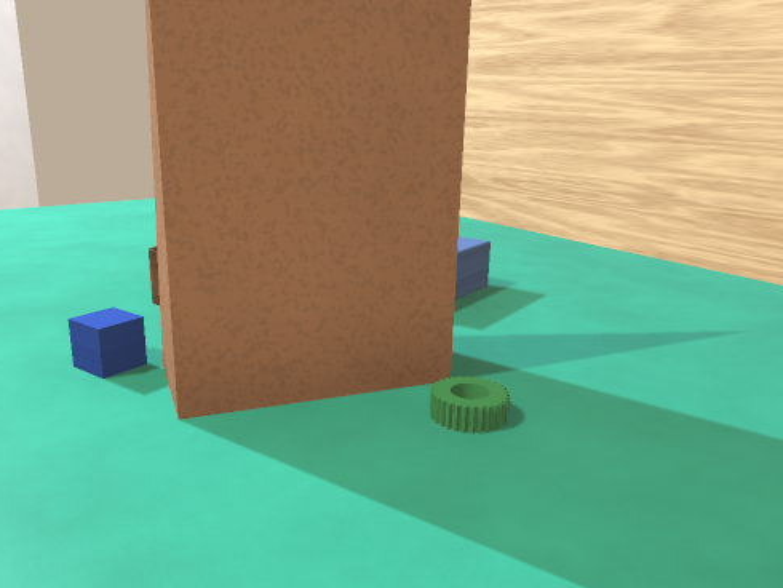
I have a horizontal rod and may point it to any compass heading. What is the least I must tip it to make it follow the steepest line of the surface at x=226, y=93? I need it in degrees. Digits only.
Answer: 90
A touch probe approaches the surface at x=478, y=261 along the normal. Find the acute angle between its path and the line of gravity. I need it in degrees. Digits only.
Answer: 90
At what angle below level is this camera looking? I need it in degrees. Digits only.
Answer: 16
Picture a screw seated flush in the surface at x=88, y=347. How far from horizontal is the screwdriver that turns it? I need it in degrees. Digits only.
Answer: 0
